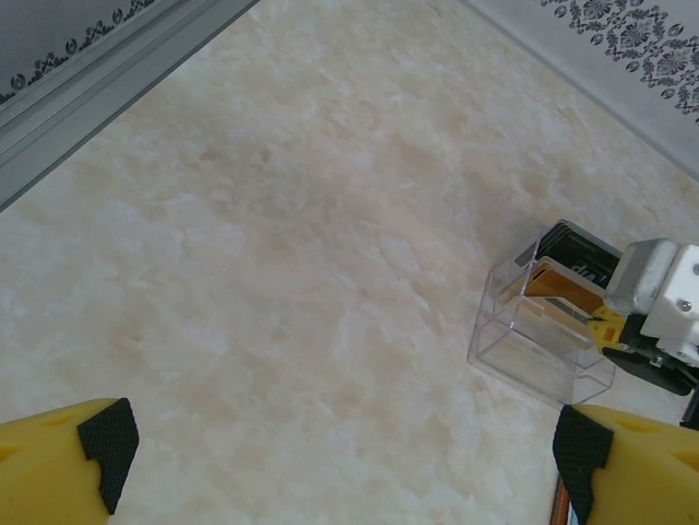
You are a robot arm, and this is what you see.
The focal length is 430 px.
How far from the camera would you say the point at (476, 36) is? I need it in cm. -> ~53.6 centimetres
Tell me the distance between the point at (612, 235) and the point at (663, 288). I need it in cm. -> ~31.4 centimetres
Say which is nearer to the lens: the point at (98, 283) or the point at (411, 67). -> the point at (98, 283)
